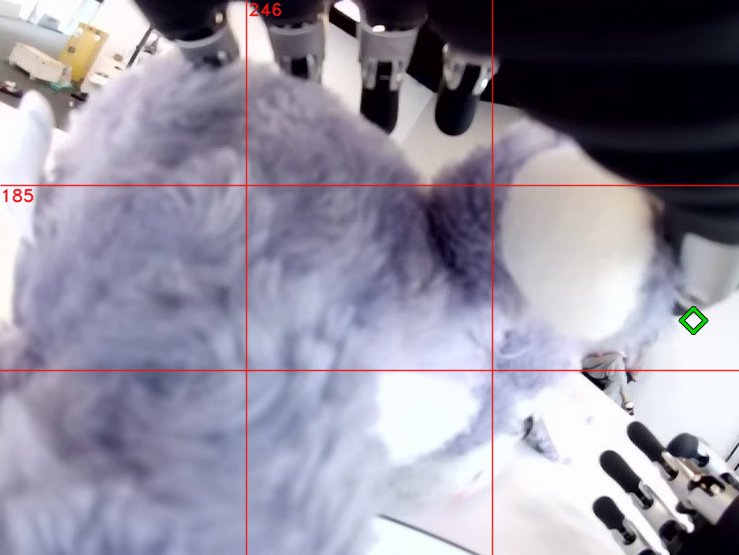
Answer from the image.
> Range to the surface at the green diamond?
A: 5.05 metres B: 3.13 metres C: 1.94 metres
B
